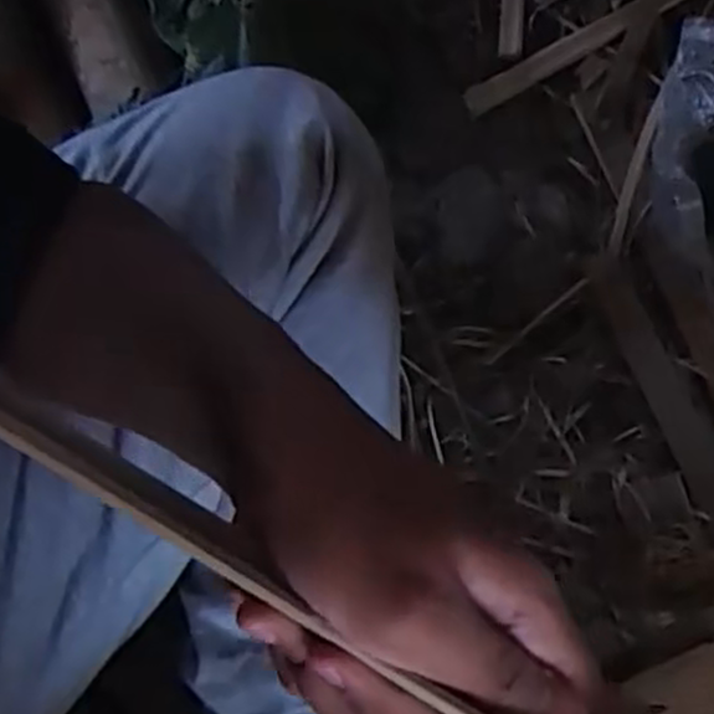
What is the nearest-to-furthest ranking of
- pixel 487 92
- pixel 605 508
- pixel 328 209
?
pixel 328 209 → pixel 605 508 → pixel 487 92

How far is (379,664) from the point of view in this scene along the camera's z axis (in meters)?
0.267

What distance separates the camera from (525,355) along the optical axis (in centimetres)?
75.1

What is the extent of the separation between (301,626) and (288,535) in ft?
0.084

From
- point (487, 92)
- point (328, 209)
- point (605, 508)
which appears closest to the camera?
point (328, 209)

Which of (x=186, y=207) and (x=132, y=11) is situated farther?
(x=132, y=11)

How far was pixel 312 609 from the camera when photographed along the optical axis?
26.9cm

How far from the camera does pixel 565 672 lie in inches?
11.08

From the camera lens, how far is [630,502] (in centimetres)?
69.7

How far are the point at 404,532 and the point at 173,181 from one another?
32.2 centimetres

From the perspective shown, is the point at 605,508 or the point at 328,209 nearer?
the point at 328,209

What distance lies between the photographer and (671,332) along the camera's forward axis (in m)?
0.723

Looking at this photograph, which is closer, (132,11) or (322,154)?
(322,154)

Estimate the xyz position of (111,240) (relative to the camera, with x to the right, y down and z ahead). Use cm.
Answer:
(-10.4, -5.2, 41.1)

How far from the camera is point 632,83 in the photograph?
0.800 meters

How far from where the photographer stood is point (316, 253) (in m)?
0.524

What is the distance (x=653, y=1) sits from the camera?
822mm

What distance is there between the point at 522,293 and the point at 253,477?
494mm

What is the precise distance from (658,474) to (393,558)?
487 mm

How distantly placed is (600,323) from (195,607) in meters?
0.390

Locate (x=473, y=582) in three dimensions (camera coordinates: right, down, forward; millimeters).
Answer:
(35, 65, 268)

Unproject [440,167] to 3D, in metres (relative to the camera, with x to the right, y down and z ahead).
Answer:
(0.074, -0.167, 0.785)

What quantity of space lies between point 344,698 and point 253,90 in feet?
1.253
